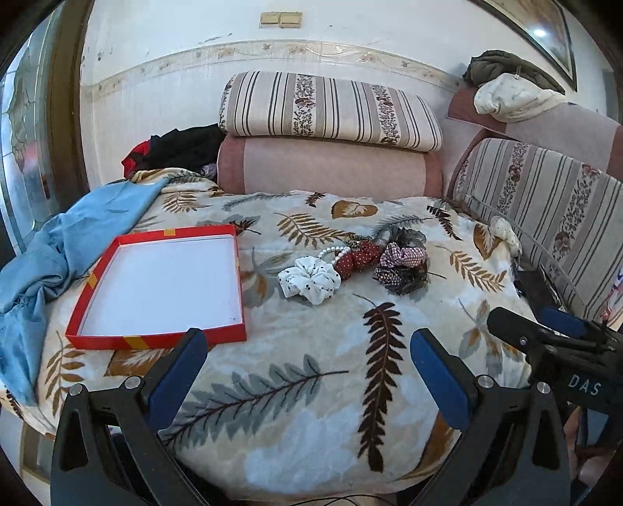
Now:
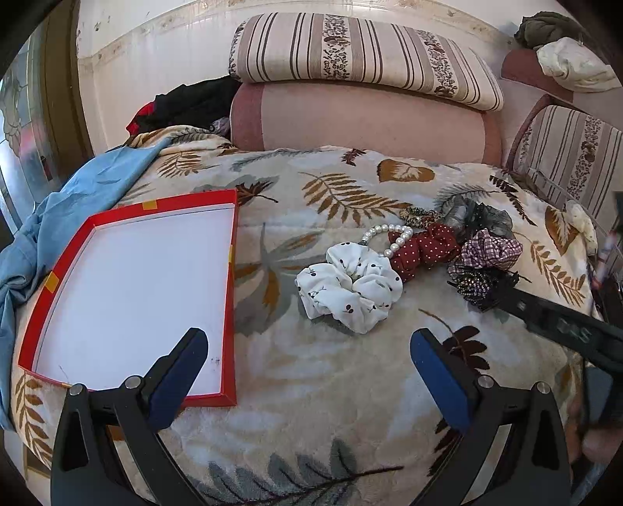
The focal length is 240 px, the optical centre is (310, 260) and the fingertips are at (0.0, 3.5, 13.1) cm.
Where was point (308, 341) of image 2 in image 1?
[285, 310]
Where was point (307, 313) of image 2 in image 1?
[284, 294]
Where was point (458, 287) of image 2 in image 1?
[380, 280]
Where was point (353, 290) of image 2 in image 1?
[310, 279]
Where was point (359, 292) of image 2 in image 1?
[314, 281]
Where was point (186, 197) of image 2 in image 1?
[198, 228]
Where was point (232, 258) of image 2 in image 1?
[238, 265]
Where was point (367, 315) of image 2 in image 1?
[318, 293]
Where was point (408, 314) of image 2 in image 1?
[346, 296]
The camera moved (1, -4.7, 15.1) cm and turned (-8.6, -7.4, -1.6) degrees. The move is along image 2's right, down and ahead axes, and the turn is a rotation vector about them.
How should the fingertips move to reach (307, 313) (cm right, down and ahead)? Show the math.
Match in image 1: (284, 294)
Lens distortion: small
Corrected for the turn = (284, 294) rotated by (8.6, 7.4, 1.6) degrees = (315, 257)
Disparity in y = 257 - 313 = -56 px
Pixels from centre = 257 - 260 = -3 px
Depth = (focal length · move down - pixels from centre · move ahead) / disparity = (240 · (-4.7) - (-3) · 15.1) / (-56) = (-1128 - (-45.3)) / (-56) = -1082.7 / (-56) = 19.3 cm
Right of the camera = (x - centre x) · depth / focal length = (307 - 310) · 19.3 / 240 = -0.2 cm
Down from the camera = (y - centre y) · depth / focal length = (313 - 260) · 19.3 / 240 = 4.3 cm
From the fingertips = (right, down, depth) - fingertips = (-0.2, 4.3, 19.3) - (0.0, 3.5, 13.1) = (-0.2, 0.8, 6.2) cm
If I closed now, would that point be between the fingertips? no
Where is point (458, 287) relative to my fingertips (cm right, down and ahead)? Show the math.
Match in image 1: (380, 280)
Lens distortion: too large to triangulate
Estimated depth ≈ 21.4 cm
Right of the camera ≈ 15.5 cm
Down from the camera ≈ 2.7 cm
From the fingertips = (right, down, depth) - fingertips = (15.5, 2.7, 21.4) - (0.0, 3.5, 13.1) = (15.5, -0.8, 8.3) cm
If I closed now, would that point be between the fingertips? no
